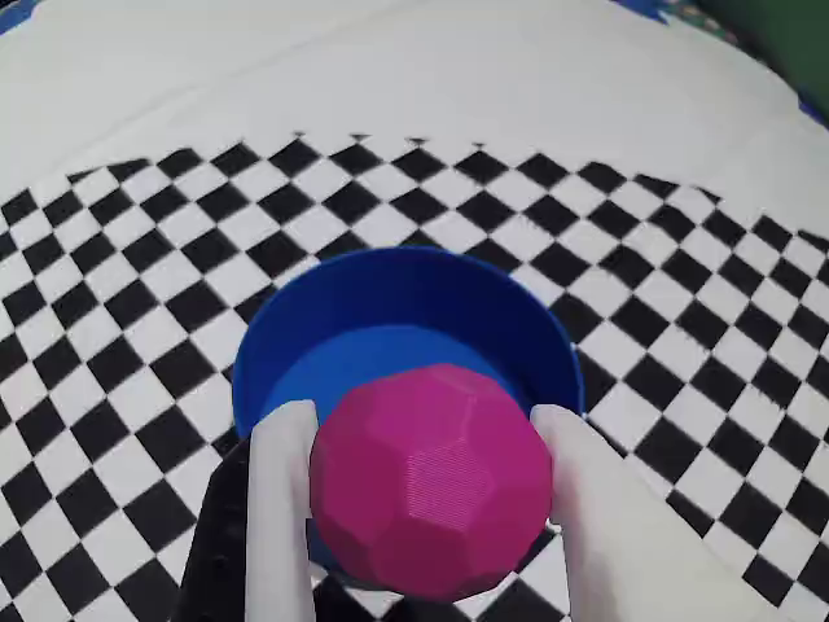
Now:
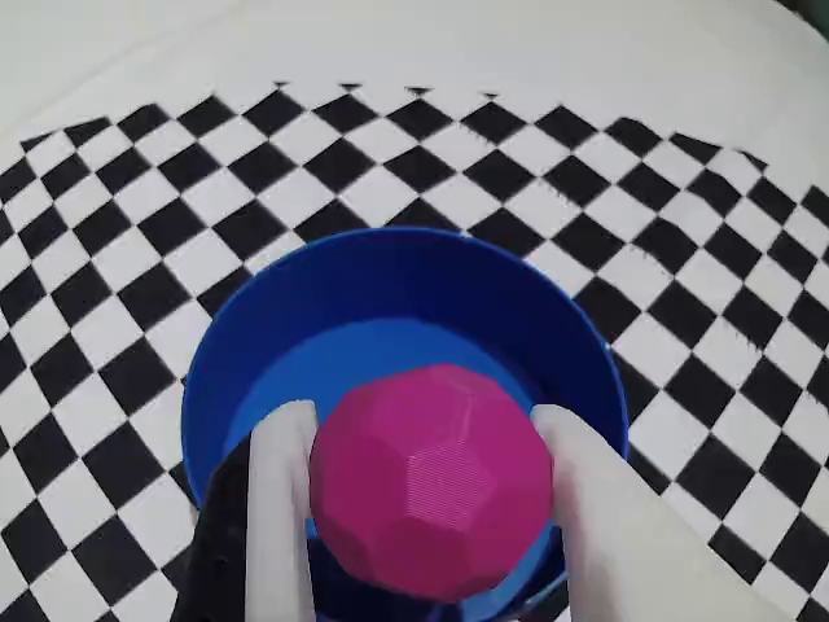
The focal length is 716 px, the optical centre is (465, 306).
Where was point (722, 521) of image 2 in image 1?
[674, 486]
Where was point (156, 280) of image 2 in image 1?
[198, 293]
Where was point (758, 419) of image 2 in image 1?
[705, 405]
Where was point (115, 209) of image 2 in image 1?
[159, 235]
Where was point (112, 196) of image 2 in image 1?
[155, 224]
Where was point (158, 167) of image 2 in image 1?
[196, 202]
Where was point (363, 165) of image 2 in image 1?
[371, 202]
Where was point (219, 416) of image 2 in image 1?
[257, 393]
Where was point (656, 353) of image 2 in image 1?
[615, 351]
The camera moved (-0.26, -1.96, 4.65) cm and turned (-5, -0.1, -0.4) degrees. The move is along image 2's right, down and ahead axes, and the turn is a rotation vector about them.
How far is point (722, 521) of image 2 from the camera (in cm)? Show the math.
Same point in image 1: (674, 486)
Lens distortion: too large to triangulate
Depth ≈ 18.5 cm
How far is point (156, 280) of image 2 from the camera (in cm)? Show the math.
Same point in image 1: (198, 293)
Lens distortion: too large to triangulate
Depth ≈ 21.0 cm
